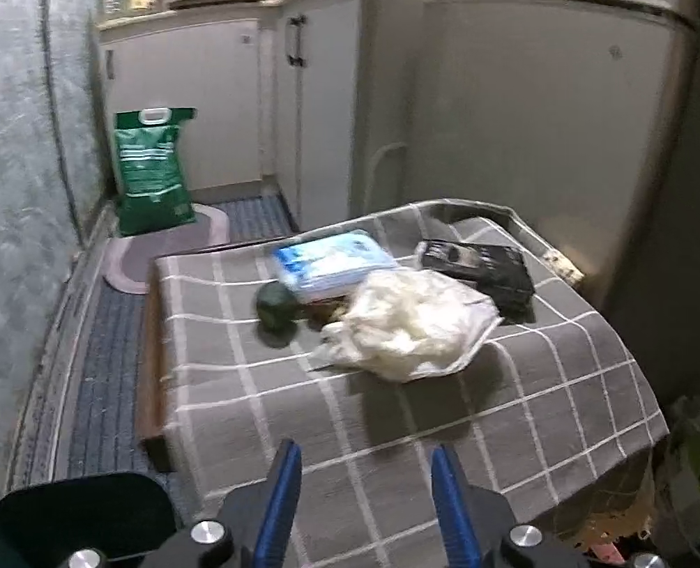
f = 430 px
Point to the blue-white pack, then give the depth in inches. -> [330, 262], 11.0 inches
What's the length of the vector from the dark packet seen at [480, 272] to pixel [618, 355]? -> 4.2 inches.
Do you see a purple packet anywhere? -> No.
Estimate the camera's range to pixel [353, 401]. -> 7.4 inches.
